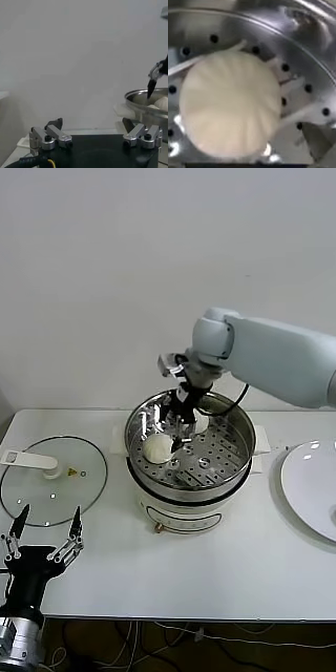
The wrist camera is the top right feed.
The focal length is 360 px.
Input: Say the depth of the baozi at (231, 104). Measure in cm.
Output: 24
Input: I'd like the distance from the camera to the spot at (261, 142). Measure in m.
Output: 0.25
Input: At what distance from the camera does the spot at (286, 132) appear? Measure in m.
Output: 0.29
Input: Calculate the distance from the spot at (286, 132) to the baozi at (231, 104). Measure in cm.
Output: 7
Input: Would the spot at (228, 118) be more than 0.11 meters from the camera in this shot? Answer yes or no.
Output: Yes
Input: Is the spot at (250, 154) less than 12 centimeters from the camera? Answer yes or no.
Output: No
